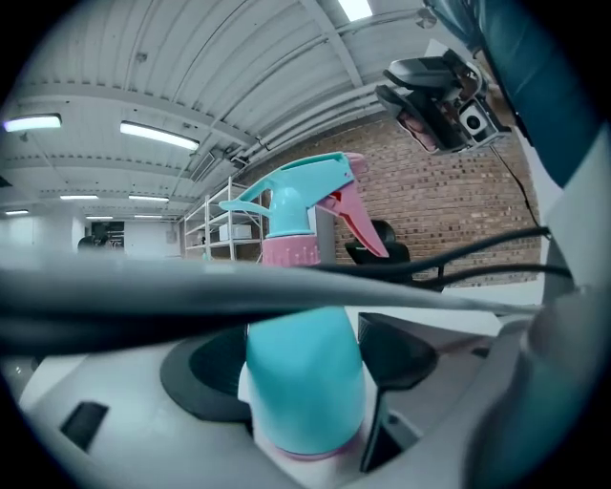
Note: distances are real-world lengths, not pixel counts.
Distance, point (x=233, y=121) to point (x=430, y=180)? 279 cm
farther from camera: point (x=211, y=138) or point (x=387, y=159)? point (x=211, y=138)
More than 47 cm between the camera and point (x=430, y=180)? yes
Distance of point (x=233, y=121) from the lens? 171 cm
